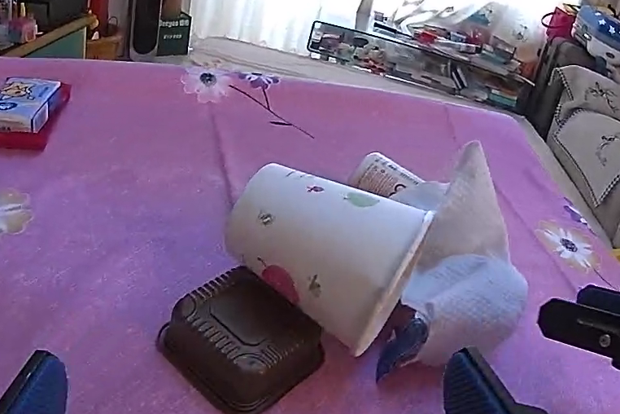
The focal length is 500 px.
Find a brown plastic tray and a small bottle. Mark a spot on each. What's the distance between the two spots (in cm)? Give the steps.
Brown plastic tray: at (242, 352), depth ≈ 21.7 cm
Small bottle: at (384, 171), depth ≈ 33.9 cm
Offset in the image plane ≈ 13.5 cm
Depth offset = 33.9 - 21.7 = 12.2 cm
Distance = √(offset in the image plane² + depth offset²) = √(13.5² + 12.2²) = 18.2 cm
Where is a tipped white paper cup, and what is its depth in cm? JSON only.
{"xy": [327, 248], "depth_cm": 21.3}
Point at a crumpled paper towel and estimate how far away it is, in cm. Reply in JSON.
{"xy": [465, 240], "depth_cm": 28.5}
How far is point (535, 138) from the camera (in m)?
2.124
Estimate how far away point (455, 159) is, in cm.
48.0
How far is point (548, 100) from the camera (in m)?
2.187
